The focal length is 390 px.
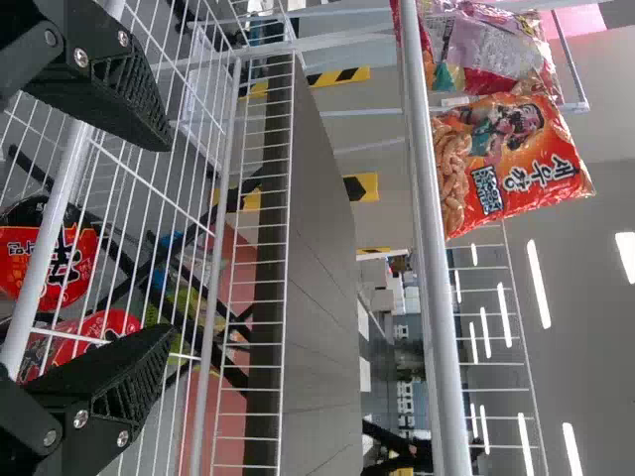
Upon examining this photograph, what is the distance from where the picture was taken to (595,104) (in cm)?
157.3

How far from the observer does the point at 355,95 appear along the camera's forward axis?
6.290 feet

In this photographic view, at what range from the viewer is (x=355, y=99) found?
1908mm

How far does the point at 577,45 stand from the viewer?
1703 mm

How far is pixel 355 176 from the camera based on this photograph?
1734 mm

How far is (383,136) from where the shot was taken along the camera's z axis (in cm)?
177.9

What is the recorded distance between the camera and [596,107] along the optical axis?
1567 mm

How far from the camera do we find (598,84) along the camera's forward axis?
160.4 cm
